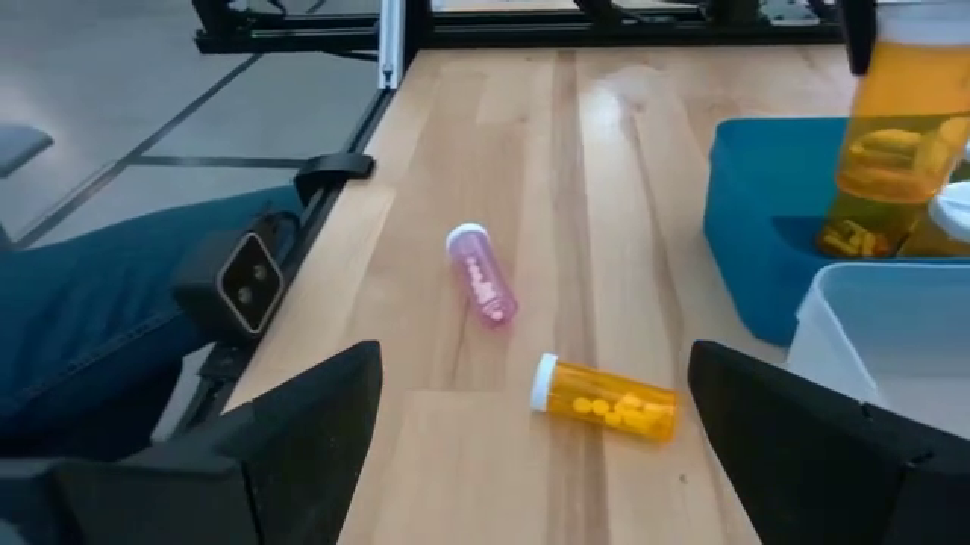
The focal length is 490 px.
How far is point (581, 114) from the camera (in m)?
0.45
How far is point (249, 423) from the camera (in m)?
0.07
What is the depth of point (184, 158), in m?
2.11
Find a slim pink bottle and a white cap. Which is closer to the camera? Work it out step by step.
Slim pink bottle: pixel (466, 242), depth ≈ 29.0 cm
White cap: pixel (547, 362), depth ≈ 22.4 cm
Comparison: 22.4 < 29.0
Closer to the camera: white cap
